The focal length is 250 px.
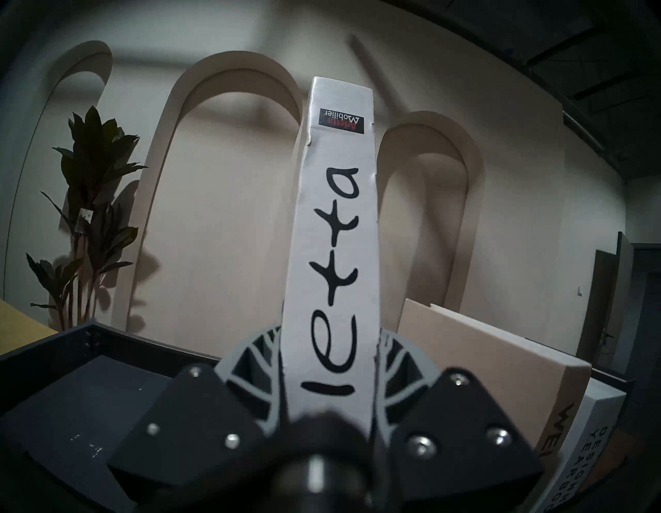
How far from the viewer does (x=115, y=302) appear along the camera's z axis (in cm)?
129.4

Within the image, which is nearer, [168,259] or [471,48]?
[168,259]

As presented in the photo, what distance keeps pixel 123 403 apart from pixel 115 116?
170.2 centimetres

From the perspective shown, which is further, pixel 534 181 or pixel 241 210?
pixel 534 181

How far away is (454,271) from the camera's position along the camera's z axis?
5.687 feet

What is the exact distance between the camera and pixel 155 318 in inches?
58.43

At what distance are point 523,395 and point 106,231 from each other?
1.70 metres

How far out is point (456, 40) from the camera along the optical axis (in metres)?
1.57

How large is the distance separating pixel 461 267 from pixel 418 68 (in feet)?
4.54

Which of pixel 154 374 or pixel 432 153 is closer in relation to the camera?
pixel 154 374

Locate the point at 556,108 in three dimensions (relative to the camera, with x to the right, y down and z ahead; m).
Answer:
(2.026, -1.322, 1.739)

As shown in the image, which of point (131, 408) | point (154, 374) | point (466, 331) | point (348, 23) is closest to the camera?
point (466, 331)

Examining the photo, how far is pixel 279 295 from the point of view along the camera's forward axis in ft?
4.58

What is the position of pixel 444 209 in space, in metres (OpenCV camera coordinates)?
(0.850, -0.352, 1.770)

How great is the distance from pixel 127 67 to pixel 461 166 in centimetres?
237.2

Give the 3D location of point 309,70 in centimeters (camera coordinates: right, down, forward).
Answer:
(-10.8, -113.3, 140.8)

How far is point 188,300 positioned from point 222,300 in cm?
21.6

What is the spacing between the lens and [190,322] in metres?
1.51

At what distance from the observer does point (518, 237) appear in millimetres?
1655

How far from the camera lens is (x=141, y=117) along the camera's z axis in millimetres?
1256

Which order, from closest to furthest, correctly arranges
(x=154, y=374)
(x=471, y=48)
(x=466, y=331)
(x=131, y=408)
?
(x=466, y=331)
(x=131, y=408)
(x=154, y=374)
(x=471, y=48)

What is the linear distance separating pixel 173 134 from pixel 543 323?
2.97m

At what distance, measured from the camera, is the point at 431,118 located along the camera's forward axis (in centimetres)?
159.5
